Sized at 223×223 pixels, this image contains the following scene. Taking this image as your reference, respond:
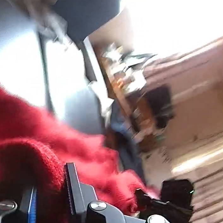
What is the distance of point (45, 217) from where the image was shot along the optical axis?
9.3cm

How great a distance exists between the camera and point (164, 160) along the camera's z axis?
3.122m

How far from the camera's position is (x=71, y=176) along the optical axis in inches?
4.01

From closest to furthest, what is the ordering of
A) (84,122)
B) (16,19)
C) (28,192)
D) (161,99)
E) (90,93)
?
(28,192)
(16,19)
(84,122)
(90,93)
(161,99)

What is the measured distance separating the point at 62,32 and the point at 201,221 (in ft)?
10.912

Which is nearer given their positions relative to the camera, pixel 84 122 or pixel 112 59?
pixel 84 122

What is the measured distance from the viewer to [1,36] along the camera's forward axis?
0.251 metres

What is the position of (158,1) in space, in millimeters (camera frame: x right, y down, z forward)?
(429, -842, 1333)

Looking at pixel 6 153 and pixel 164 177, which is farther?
pixel 164 177

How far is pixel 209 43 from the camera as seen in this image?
182.1 centimetres

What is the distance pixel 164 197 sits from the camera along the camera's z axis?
16.25 inches

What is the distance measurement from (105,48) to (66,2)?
760 millimetres

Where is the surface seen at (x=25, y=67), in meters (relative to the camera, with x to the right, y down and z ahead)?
(-0.141, -0.076, 0.296)

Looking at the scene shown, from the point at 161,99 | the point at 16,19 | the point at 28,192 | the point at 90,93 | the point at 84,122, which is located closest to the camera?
the point at 28,192

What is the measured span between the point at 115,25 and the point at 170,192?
140.7cm

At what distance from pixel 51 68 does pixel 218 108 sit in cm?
344.7

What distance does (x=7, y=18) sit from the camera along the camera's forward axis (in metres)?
0.290

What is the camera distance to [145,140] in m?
3.086

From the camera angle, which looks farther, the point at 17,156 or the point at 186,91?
the point at 186,91

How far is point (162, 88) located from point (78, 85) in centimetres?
236.7

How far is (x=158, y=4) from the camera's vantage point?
1.369 m

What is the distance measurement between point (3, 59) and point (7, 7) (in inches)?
6.01

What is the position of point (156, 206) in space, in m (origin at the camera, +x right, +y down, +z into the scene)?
(0.102, 0.182, 0.350)
